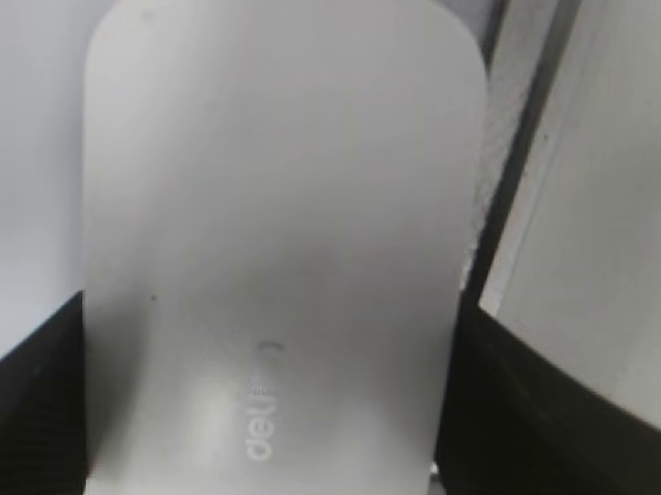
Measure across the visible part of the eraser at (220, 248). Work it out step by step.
True span ≈ 5.9 cm
Endpoints: (87, 248), (464, 248)
Span in pixels = 464 - 87 = 377 px
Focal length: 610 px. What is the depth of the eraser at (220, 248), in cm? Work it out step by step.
Depth = focal length · true span / span in pixels = 610 · 5.9 / 377 = 9.5 cm
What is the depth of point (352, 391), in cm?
9.9
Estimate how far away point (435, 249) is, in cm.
9.5
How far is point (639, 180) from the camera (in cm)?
13.2
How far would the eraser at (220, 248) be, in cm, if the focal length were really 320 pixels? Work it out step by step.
Depth = focal length · true span / span in pixels = 320 · 5.9 / 377 = 5.0 cm
